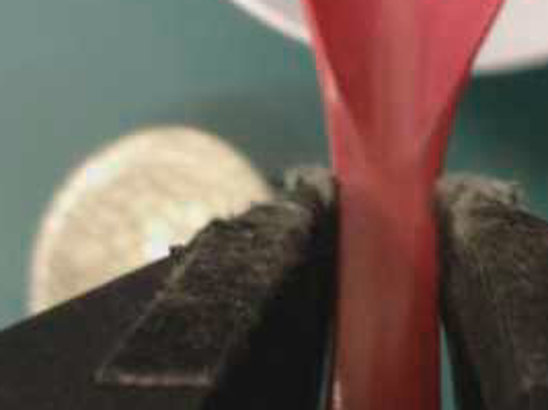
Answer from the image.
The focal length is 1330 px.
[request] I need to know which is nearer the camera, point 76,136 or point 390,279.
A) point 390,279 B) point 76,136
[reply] A) point 390,279
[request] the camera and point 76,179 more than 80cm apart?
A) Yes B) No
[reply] B) No
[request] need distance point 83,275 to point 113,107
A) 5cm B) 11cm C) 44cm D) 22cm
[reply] A) 5cm
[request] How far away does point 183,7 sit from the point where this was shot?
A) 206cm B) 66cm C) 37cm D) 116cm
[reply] C) 37cm
